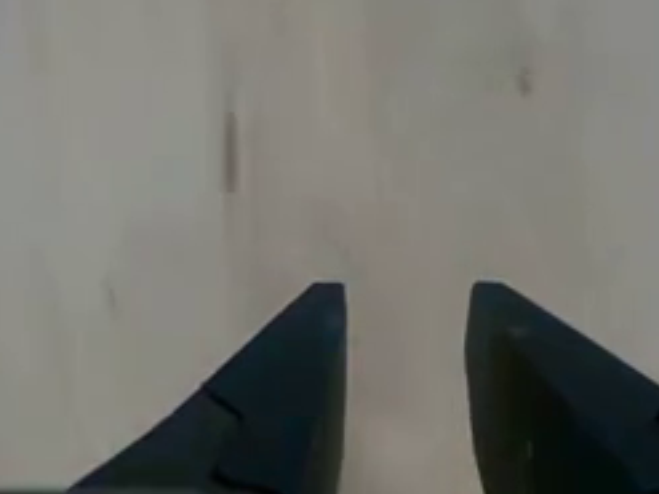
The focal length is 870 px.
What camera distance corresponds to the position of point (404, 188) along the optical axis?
0.251 meters

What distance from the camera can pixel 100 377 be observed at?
0.242 metres

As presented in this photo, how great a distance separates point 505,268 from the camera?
10.01 inches

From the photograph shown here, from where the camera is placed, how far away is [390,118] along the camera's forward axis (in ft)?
0.821

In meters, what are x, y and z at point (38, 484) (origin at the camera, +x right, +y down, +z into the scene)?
(-0.079, 0.064, 0.240)

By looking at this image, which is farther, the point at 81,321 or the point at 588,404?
the point at 81,321

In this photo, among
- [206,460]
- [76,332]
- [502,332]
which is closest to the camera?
[206,460]

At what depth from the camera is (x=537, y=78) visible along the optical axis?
0.255 meters

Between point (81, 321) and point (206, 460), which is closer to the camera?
point (206, 460)

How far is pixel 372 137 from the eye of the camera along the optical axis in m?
0.250

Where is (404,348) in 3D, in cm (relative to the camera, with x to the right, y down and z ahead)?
(2.1, 2.9, 25.1)

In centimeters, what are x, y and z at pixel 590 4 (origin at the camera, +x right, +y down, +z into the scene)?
(7.9, -7.4, 25.7)

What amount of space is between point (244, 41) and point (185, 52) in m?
0.017

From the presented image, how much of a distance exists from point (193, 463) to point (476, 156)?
0.658 feet

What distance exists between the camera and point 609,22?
0.844 ft

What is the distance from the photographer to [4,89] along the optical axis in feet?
0.782

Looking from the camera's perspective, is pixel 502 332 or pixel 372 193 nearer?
pixel 502 332

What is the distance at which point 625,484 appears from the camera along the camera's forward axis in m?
0.061

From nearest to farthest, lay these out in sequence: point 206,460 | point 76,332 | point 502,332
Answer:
point 206,460
point 502,332
point 76,332

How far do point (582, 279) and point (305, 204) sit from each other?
0.085 m

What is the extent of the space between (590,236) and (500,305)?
170 millimetres

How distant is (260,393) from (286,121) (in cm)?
17.8

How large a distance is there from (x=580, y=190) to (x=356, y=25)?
8.3 centimetres
